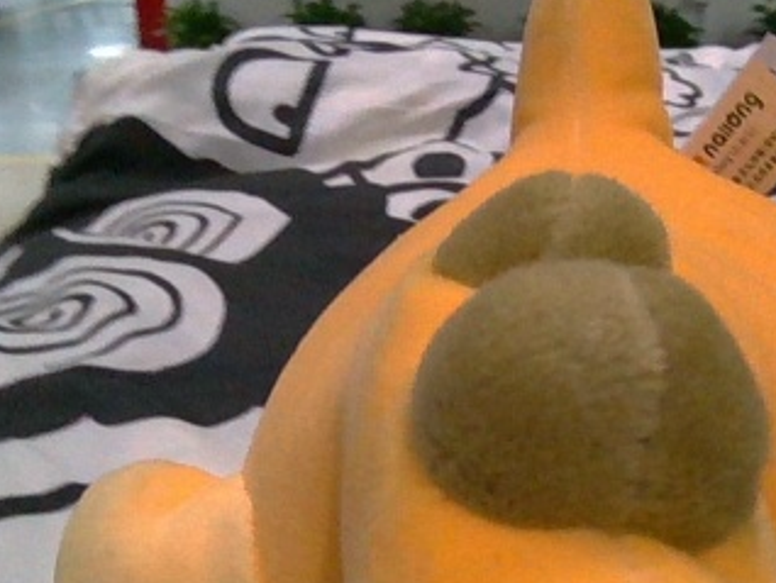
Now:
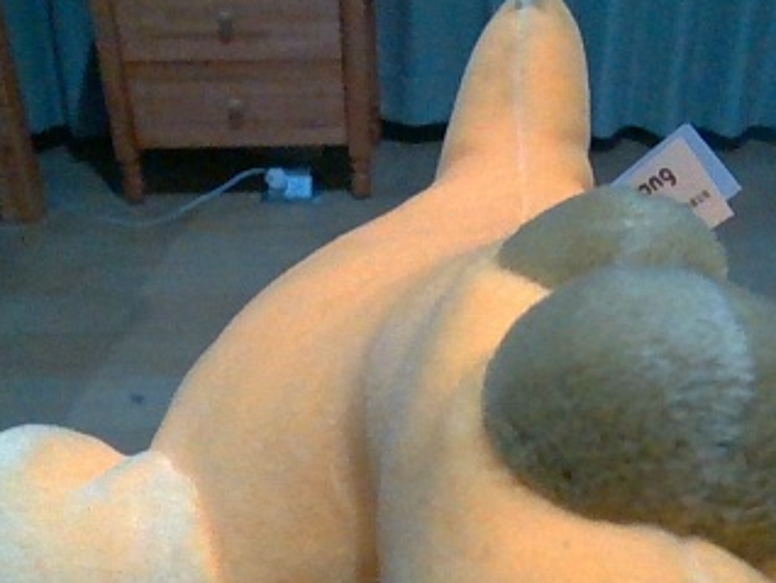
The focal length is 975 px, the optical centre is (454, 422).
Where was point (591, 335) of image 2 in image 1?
moved
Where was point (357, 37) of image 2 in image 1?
hidden
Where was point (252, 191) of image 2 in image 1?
hidden
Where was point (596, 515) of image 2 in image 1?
moved
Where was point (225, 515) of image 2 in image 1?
moved
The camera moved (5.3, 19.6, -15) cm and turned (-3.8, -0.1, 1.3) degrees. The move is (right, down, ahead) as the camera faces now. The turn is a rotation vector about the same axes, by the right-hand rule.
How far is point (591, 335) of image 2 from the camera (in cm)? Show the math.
In image 1: it moved, so can't triangulate
Depth ~ 6.5 cm
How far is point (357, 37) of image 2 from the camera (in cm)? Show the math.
In image 1: hidden, so can't triangulate
Depth ~ 157.0 cm
